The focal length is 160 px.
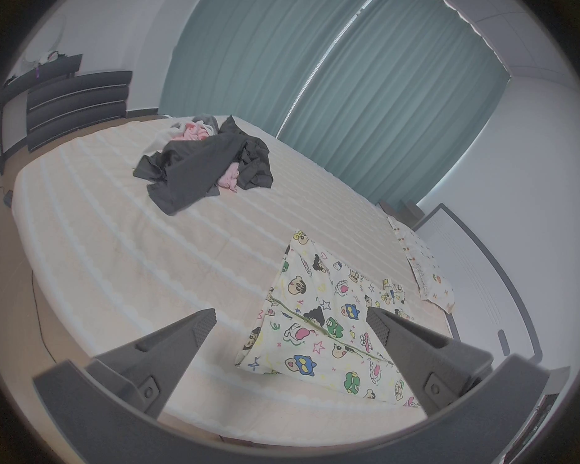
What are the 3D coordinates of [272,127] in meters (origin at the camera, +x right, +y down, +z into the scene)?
(-0.174, -1.017, 1.388)

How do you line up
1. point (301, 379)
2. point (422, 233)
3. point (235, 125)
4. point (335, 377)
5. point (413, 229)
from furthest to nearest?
point (413, 229)
point (422, 233)
point (235, 125)
point (335, 377)
point (301, 379)

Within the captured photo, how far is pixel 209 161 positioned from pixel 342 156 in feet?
4.61

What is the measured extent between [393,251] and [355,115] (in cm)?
122.1

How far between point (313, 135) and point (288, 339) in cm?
158.9

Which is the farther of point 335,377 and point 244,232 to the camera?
point 244,232

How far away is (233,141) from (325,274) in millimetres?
460

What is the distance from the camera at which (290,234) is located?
0.46 meters

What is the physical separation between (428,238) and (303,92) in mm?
1708

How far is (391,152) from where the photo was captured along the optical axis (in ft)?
4.30

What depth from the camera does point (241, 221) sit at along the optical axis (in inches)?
15.51

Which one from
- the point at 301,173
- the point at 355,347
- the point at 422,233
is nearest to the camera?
the point at 355,347

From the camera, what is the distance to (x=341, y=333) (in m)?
0.30

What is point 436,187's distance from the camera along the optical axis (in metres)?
1.34

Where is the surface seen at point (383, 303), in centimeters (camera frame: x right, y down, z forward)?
(30.2, 23.0, 44.9)

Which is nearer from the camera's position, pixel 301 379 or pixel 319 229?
pixel 301 379

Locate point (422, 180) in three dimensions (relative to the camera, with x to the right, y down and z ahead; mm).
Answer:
(1441, -557, 1393)

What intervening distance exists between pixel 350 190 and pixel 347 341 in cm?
113.5

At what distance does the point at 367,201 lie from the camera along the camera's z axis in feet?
4.16

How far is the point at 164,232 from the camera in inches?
10.33

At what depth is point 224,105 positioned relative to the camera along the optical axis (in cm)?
132.4

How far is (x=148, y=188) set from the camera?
28.8 centimetres

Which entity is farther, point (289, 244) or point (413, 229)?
point (413, 229)
